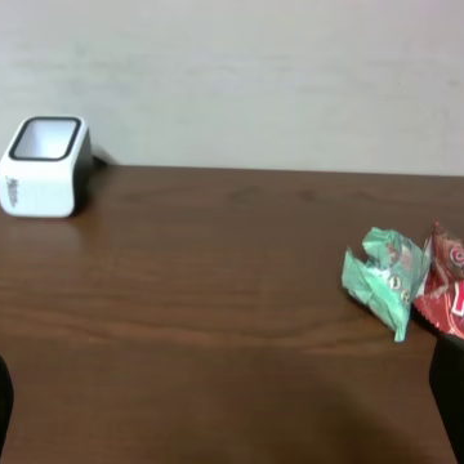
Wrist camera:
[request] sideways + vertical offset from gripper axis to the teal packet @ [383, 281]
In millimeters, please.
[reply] right 135 millimeters, then down 101 millimeters
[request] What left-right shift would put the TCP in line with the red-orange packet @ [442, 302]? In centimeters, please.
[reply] right 17.4 centimeters
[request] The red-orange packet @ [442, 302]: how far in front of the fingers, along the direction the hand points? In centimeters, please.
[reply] 19.1 centimeters
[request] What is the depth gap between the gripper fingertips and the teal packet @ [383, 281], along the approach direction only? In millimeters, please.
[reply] 209 millimeters
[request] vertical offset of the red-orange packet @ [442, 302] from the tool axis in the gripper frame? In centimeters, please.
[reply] down 10.8 centimeters
